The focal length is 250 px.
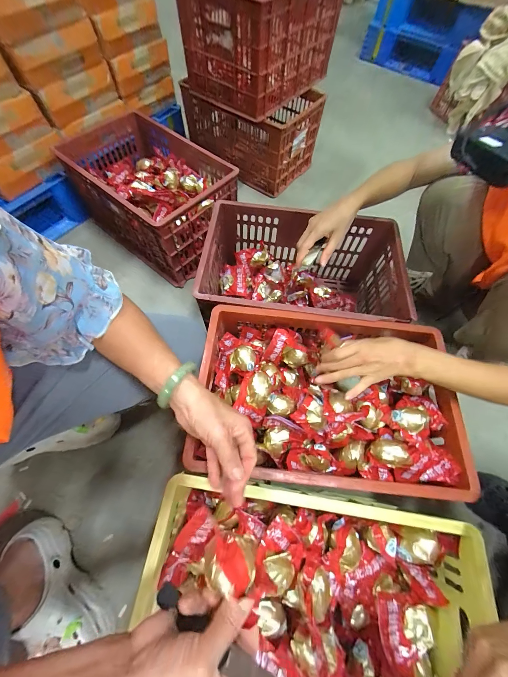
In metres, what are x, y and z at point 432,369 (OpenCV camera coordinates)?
(0.282, 0.050, 0.401)

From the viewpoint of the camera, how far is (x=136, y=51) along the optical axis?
828 mm

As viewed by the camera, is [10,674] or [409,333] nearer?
[10,674]

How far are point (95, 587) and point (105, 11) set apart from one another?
137.7 cm

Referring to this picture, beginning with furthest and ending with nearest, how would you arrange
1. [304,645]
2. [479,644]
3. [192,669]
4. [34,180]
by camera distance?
1. [34,180]
2. [304,645]
3. [479,644]
4. [192,669]

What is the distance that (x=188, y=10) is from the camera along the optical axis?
69.1cm

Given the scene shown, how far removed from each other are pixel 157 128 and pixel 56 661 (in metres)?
1.08

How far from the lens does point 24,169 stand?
0.76 metres

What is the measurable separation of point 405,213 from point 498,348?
82.3 centimetres

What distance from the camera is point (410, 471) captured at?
434 millimetres

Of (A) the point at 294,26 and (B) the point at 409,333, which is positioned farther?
(A) the point at 294,26

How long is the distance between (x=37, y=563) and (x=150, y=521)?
0.19 m

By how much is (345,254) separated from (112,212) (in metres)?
0.70

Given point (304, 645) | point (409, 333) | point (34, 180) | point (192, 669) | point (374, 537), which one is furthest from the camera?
point (34, 180)

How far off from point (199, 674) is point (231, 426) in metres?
0.20

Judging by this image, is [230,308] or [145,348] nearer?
[145,348]

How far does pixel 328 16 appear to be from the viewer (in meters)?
0.87

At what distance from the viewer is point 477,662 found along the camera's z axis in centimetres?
23.6

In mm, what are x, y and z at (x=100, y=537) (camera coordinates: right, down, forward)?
(-318, 414, 528)

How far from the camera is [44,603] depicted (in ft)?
1.36

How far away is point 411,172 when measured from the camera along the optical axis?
0.50 m

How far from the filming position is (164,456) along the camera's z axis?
61.5cm

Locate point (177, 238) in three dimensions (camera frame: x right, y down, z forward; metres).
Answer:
(-0.212, -0.277, 0.703)
